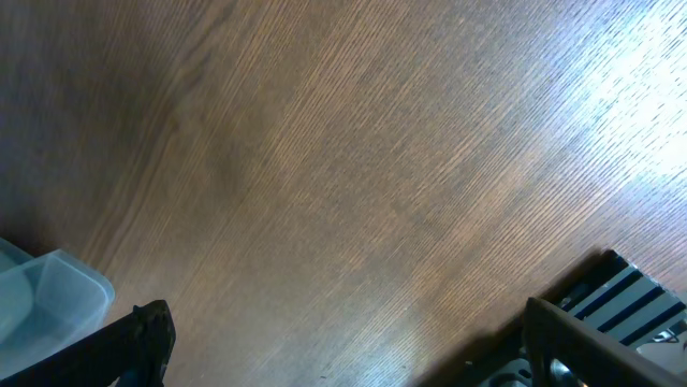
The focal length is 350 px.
From this vantage point, how far off is point [466, 297]? [centimeters] That's 28.8 cm.
Nearer to camera: point [41, 204], or point [556, 108]? Point [556, 108] is closer to the camera.
Point [466, 297] to point [41, 204], how far? [centimeters] Around 39.8 cm.
which one closer to camera, point [631, 249] or point [64, 303]? It looks like point [631, 249] is nearer.
is point [290, 288] behind point [230, 135] depth-wise Yes
